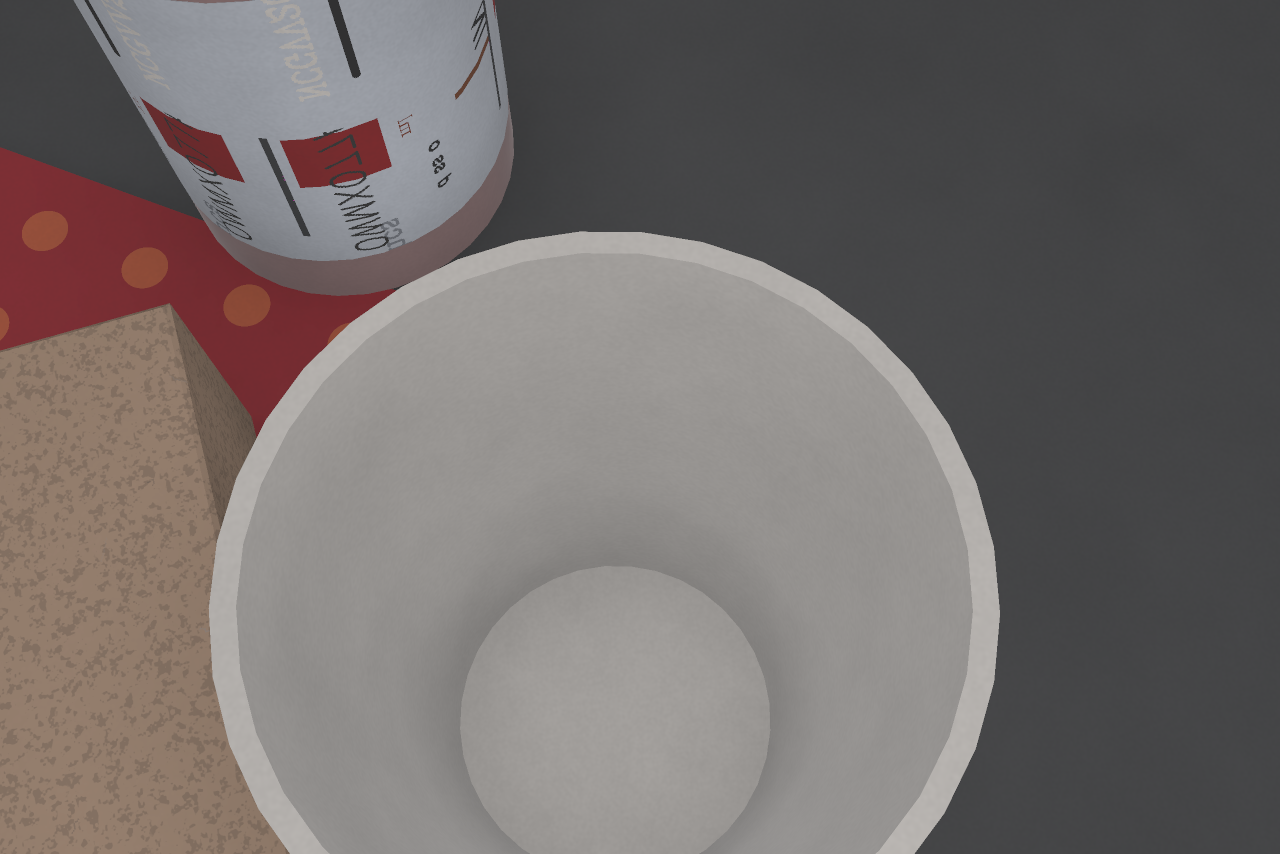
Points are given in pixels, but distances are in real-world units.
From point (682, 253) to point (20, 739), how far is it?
0.382 feet

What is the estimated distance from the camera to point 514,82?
0.295m

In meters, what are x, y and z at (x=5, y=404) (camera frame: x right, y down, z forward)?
(-0.098, -0.003, 0.209)

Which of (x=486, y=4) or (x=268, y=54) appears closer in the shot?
(x=268, y=54)

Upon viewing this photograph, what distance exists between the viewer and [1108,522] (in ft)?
0.851

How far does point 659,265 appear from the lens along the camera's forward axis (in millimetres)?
167

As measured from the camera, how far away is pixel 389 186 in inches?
9.49

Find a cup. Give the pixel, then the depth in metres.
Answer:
[604, 570], 0.251 metres

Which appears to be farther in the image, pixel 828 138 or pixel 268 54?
pixel 828 138

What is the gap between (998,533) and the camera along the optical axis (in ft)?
0.848

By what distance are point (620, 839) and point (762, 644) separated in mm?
42

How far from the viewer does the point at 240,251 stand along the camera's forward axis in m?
0.267

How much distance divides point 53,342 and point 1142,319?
205mm

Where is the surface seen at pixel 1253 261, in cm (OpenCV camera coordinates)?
(12.7, -3.4, 28.0)

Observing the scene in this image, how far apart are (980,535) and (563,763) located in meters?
0.111

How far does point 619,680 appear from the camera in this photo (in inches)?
9.60

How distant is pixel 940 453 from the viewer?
6.15 inches

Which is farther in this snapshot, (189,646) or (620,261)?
(189,646)
